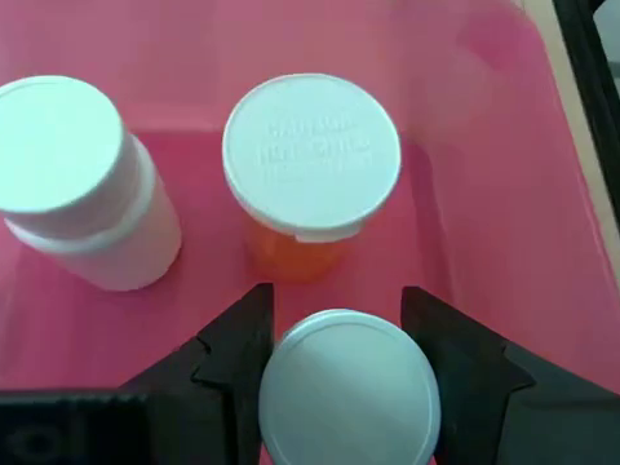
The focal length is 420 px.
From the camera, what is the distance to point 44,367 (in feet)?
0.460

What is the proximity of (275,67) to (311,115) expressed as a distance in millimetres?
108

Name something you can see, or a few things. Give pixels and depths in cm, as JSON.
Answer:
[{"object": "white pill bottle", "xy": [71, 168], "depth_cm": 8.9}, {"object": "white cap", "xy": [310, 154], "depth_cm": 9.8}]

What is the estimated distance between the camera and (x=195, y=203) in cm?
16.8

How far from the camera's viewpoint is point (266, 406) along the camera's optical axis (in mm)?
78

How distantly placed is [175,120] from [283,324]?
0.099 metres

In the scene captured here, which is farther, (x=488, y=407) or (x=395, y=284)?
(x=395, y=284)

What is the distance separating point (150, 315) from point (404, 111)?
0.451ft

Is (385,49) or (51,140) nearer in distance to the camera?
(51,140)

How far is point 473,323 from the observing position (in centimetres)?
8.3

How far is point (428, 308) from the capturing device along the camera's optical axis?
0.301 feet

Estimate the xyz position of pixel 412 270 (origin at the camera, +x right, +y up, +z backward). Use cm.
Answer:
(4.1, -1.5, -16.8)

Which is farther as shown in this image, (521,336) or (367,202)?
(521,336)

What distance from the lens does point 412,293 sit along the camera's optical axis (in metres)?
0.102

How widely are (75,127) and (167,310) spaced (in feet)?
0.259

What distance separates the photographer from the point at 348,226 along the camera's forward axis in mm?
95

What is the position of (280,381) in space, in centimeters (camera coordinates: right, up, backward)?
(-0.6, -2.8, -7.9)

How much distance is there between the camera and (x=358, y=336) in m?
0.081
